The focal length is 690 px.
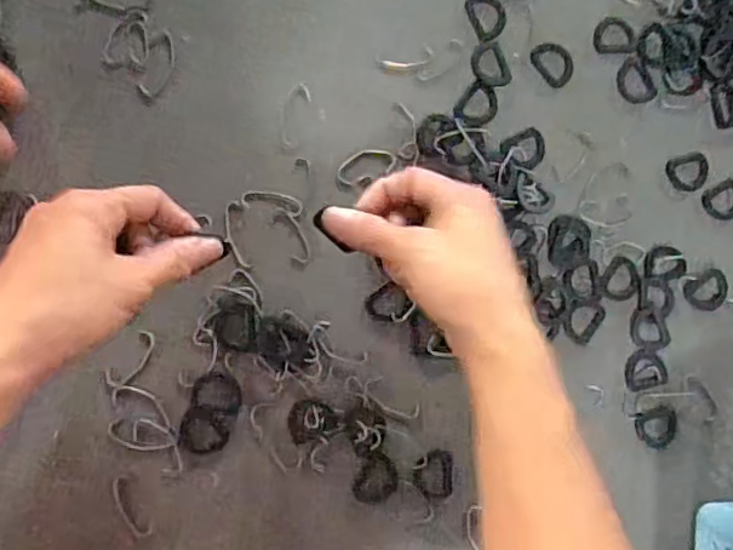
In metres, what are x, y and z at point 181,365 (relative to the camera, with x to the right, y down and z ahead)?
(-0.107, 0.052, 0.397)

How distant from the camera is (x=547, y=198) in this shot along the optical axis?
1.452 feet

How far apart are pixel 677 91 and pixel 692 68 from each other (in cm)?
2.0

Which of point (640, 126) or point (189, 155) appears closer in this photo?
point (189, 155)

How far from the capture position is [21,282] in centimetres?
27.3

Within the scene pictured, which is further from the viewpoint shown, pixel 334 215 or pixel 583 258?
pixel 583 258

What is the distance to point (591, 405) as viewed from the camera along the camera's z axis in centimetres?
44.3

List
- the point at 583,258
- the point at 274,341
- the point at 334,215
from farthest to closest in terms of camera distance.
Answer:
the point at 583,258 → the point at 274,341 → the point at 334,215

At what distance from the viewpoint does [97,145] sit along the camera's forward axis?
0.395m

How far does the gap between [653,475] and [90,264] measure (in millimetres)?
370

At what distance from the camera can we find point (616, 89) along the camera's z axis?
1.506 ft

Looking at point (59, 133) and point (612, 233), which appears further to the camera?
point (612, 233)

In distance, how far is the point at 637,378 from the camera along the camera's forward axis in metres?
0.452

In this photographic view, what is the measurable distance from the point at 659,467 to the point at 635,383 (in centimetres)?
5.8

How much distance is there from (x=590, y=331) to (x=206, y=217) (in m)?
0.253

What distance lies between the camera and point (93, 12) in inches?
15.82

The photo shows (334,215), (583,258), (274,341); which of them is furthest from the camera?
(583,258)

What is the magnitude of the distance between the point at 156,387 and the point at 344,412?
0.364ft

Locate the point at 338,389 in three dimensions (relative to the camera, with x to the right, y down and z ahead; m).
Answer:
(-0.017, 0.069, 0.415)

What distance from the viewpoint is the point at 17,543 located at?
1.252ft

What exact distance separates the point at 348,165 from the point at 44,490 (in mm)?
256

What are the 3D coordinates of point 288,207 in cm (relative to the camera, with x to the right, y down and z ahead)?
(-4.7, -4.0, 41.5)

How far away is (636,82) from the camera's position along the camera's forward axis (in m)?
0.460
